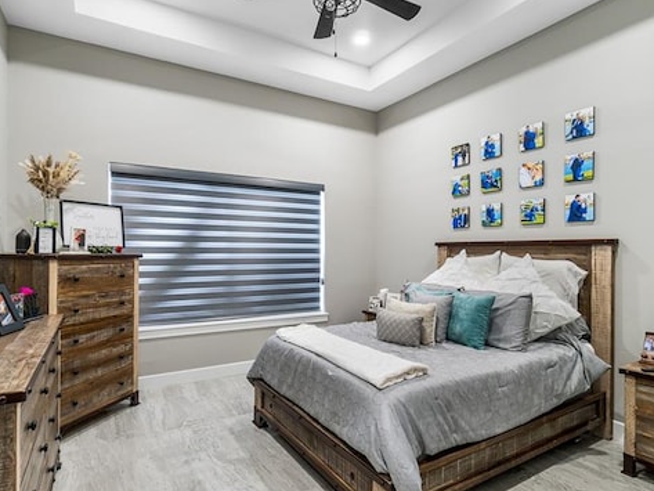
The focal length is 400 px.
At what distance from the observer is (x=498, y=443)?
2245 millimetres

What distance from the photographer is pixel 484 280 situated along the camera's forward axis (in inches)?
134

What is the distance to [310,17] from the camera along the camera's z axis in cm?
372

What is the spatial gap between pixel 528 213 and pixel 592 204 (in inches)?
20.0

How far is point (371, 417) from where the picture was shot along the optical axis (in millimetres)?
1931

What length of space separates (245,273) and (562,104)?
11.1 feet

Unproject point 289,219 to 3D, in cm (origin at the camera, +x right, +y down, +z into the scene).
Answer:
(-44, -31, 477)

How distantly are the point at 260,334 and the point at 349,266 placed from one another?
4.56 ft

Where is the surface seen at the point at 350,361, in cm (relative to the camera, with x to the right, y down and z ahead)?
(14, 66, 231)

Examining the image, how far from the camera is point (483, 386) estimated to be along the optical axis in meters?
2.19

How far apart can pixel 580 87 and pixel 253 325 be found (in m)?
3.74

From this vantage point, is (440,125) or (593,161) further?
(440,125)

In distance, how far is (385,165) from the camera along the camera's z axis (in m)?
5.19

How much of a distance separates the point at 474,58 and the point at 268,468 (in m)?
3.90

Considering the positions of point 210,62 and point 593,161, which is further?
point 210,62

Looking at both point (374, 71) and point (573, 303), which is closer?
point (573, 303)

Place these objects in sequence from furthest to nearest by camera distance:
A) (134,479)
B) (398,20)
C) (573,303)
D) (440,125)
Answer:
(440,125)
(398,20)
(573,303)
(134,479)

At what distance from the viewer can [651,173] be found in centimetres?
272

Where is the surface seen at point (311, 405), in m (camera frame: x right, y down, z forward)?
(-0.09, 0.94, 2.38)

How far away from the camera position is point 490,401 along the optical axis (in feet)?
7.21

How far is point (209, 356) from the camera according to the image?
13.9 feet

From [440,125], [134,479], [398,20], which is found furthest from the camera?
[440,125]

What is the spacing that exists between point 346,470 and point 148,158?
3.26 meters
